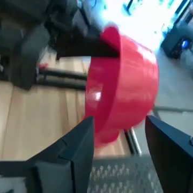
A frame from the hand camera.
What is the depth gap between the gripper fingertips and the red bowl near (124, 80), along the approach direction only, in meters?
approximately 0.075 m
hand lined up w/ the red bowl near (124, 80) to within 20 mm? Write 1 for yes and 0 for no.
1
